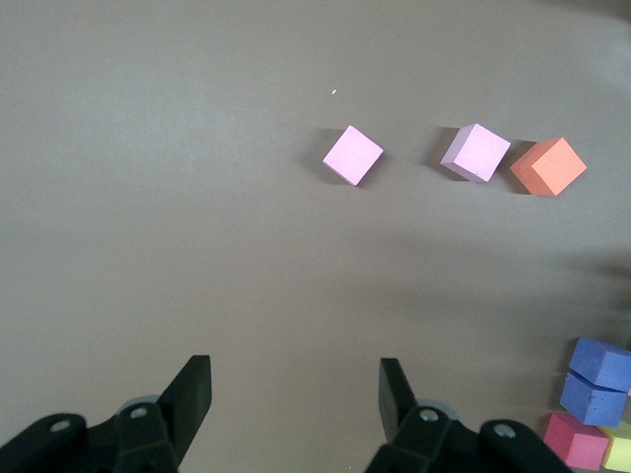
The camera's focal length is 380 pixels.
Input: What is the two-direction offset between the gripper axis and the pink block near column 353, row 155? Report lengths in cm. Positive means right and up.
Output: (5.9, 15.0)
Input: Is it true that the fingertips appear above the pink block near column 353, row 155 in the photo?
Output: no
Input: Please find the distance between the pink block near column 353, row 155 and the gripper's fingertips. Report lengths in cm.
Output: 42.3
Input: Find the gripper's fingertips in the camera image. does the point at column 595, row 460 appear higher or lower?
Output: lower
